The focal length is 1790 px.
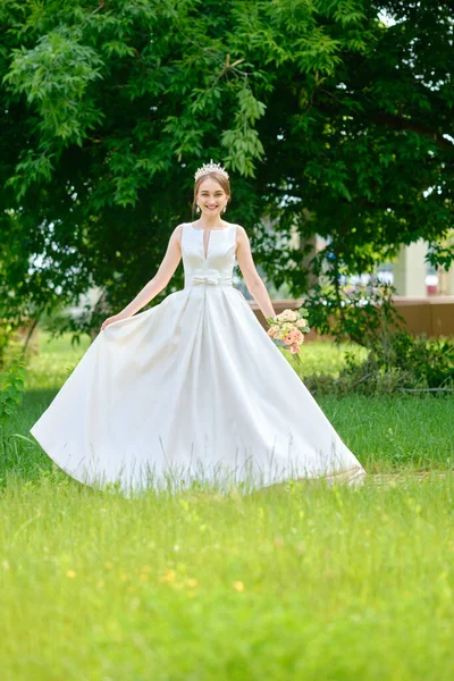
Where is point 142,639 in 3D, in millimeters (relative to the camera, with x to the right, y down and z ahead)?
(-237, 840, 5035)

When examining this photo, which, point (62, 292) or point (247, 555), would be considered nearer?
point (247, 555)

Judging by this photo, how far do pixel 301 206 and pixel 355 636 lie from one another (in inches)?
632

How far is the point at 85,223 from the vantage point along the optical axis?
2197 cm

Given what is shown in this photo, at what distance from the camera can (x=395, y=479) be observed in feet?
35.1

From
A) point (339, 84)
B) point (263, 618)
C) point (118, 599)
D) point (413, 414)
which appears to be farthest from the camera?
point (339, 84)

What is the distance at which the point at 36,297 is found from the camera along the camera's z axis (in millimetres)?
23326

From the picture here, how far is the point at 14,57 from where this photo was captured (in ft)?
56.7

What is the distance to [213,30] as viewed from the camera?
57.1ft

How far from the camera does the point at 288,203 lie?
21199mm

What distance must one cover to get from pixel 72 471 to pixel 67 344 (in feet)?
159

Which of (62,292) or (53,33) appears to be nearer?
(53,33)

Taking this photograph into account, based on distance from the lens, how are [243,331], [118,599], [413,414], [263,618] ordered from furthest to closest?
1. [413,414]
2. [243,331]
3. [118,599]
4. [263,618]

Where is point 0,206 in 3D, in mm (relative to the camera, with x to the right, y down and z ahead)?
(-2680, -1592, 21225)

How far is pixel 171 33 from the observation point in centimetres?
1660

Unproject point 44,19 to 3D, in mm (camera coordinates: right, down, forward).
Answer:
(-1707, -3004, 16800)

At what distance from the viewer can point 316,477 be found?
9.71 meters

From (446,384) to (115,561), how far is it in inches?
507

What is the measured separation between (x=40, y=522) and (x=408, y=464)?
3.82 m

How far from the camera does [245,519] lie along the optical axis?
7871mm

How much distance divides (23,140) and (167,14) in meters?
4.64

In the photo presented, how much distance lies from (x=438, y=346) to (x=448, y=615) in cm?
1490

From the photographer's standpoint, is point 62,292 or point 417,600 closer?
point 417,600
